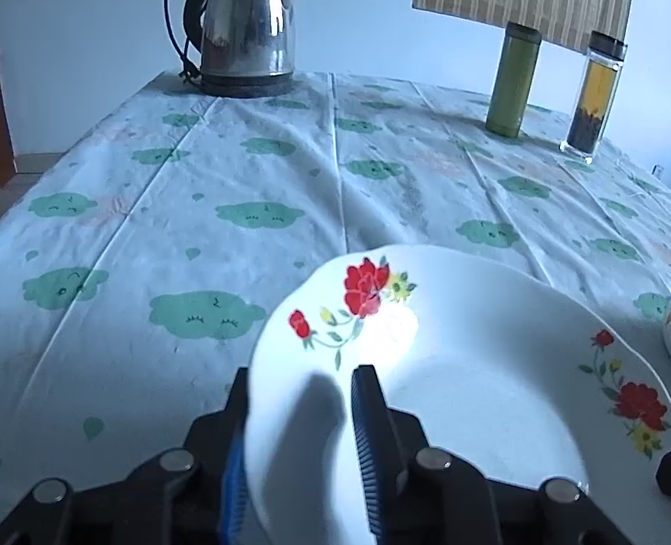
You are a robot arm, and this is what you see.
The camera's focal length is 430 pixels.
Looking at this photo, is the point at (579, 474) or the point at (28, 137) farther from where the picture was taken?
point at (28, 137)
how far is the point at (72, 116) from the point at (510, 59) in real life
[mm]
2149
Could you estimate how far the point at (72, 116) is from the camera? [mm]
1838
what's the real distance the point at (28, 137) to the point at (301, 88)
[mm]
2107
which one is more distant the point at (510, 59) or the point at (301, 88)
point at (301, 88)
